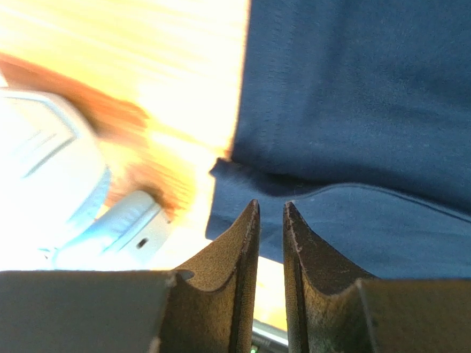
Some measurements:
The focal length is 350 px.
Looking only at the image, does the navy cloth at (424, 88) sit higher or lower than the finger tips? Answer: higher
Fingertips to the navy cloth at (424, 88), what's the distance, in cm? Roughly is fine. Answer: 8 centimetres
